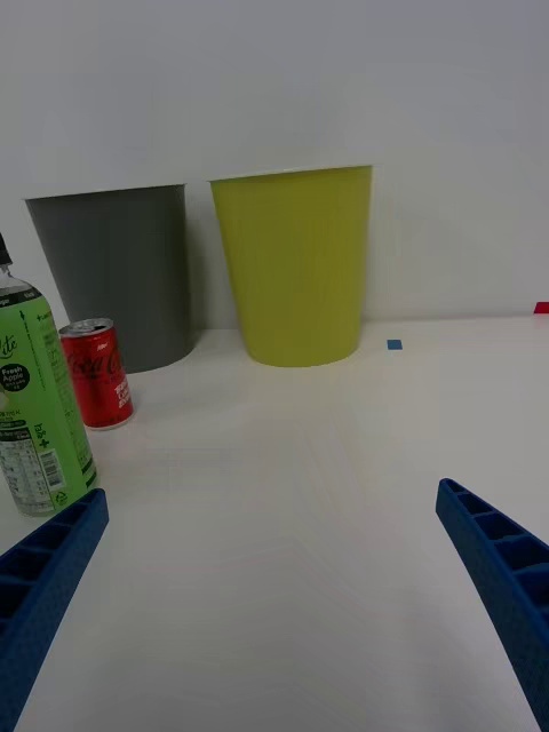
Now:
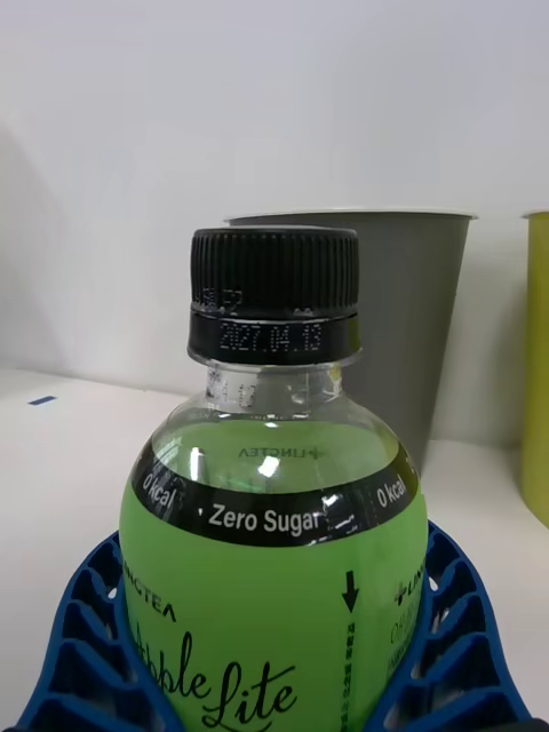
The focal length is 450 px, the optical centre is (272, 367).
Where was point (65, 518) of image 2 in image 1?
out of view
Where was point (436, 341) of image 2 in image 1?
[173, 263]
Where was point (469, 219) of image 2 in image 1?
[175, 186]
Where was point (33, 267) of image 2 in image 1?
out of view
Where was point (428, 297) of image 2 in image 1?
[158, 237]
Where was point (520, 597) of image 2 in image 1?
[223, 387]
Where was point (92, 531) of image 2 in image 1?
out of view
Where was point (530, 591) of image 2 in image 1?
[229, 384]
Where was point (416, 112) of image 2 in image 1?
[145, 110]
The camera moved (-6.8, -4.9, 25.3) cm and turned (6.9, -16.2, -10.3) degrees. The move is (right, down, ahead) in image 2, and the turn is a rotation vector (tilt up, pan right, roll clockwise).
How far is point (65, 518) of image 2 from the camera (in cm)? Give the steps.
Match in image 1: out of view, so can't triangulate
Depth by eye: about 34.4 cm
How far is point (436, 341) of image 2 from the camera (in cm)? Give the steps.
Match in image 1: (173, 263)
Lens distortion: small
Without the rotation = (173, 263) rotated by (-6.9, 16.2, 10.3) degrees = (317, 316)
Disparity in x = 317 - 436 = -119 px
Pixels from centre = 317 - 272 = 45 px
Depth = (focal length * move right - pixels from centre * move ahead) / disparity = (450 * (-6.8) - 45 * 25.3) / (-119) = (-3060 - 1138.5) / (-119) = -4198.5 / (-119) = 35.3 cm
